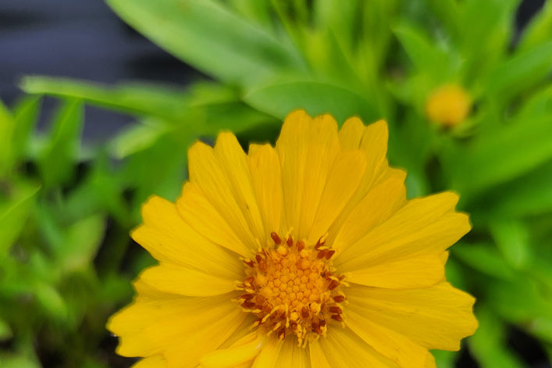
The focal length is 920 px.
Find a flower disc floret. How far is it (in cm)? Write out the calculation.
Pixel: (293, 288)
Opposite edges: (258, 251), (327, 328)
Size in pixels = sqrt((327 - 258)^2 + (328 - 251)^2) = 103 px
Physical size ≈ 1.5 cm
Distance from the camera = focal length * physical size / size in pixels = 920 * 1.5 / 103 = 13.4 cm
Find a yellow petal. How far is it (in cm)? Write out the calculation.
Pixel: (176, 327)
Opposite edges: (112, 330), (249, 321)
Size in pixels = sqrt((249 - 112)^2 + (330 - 321)^2) = 137 px
Physical size ≈ 1.8 cm
Distance from the camera = focal length * physical size / size in pixels = 920 * 1.8 / 137 = 12.1 cm
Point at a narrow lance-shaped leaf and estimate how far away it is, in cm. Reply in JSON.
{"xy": [201, 30], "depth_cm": 19.3}
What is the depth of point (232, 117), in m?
0.198
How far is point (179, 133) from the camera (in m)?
0.188
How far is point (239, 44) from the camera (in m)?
0.199
